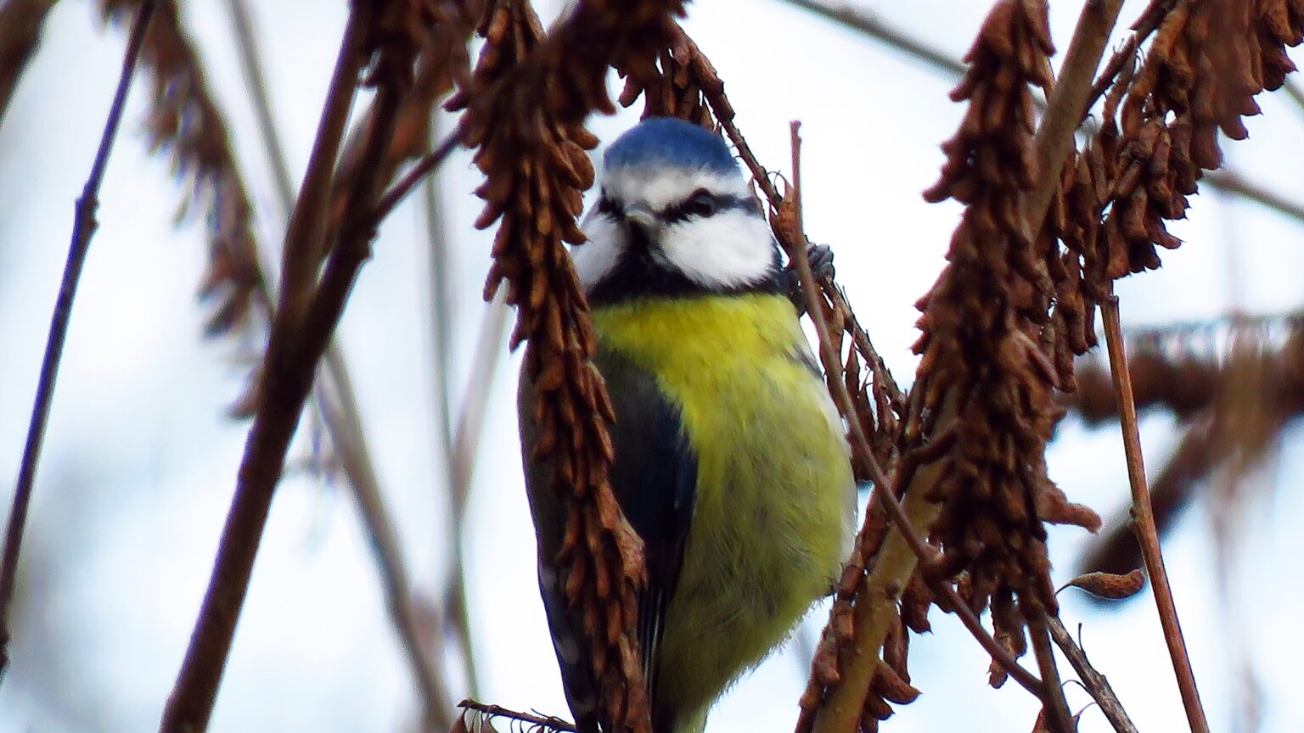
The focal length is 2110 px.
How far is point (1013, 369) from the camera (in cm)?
17.4
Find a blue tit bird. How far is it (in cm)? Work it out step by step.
Position in the image: (696, 427)
Endpoints: (681, 124), (702, 730)
Size in the image = √((702 − 681)² + (730 − 124)²) = 606 px
True size ≈ 8.2 cm
Depth = focal length × true size / size in the image = 2110 × 8.2 / 606 = 28.6 cm
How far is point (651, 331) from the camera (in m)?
0.289
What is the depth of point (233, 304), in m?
0.212
